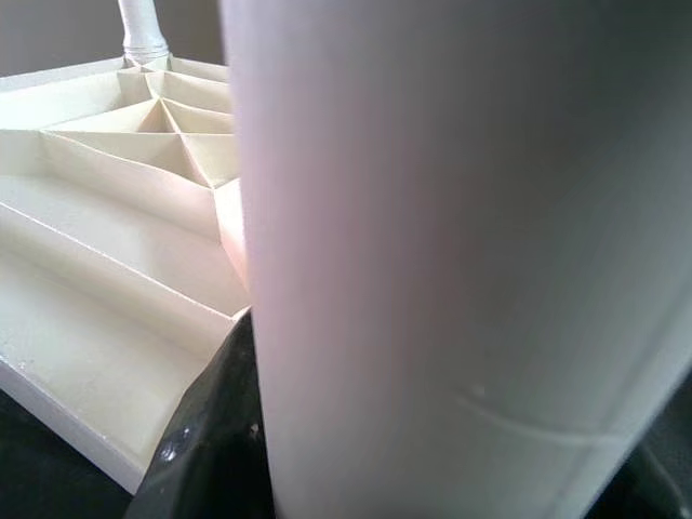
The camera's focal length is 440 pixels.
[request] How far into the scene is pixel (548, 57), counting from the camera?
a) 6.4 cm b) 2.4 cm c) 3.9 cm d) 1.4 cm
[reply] c) 3.9 cm
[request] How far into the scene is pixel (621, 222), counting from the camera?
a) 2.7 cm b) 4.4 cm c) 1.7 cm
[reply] b) 4.4 cm
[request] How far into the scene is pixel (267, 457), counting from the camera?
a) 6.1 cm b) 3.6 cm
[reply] a) 6.1 cm
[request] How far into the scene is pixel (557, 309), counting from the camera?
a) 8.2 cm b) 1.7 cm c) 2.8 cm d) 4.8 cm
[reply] d) 4.8 cm
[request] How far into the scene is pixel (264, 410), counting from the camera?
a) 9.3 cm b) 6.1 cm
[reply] b) 6.1 cm
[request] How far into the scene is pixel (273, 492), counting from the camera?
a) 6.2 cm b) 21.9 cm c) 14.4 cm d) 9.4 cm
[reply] a) 6.2 cm
